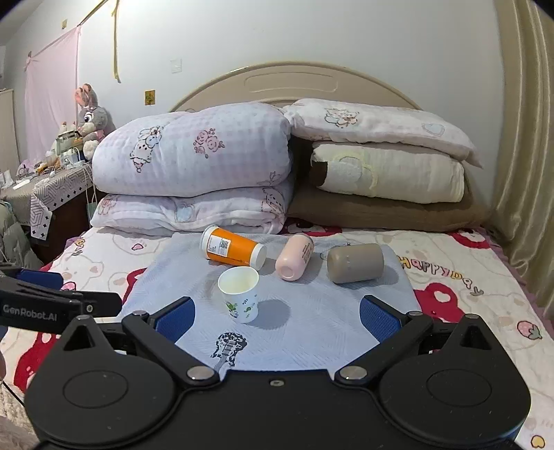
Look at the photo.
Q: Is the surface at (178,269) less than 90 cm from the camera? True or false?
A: true
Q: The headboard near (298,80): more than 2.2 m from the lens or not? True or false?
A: false
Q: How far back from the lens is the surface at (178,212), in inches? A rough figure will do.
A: 28 in
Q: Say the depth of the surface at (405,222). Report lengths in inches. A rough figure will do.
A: 27 in
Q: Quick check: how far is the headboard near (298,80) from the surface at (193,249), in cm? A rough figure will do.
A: 81 cm
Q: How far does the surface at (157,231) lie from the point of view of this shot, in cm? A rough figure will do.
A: 73 cm
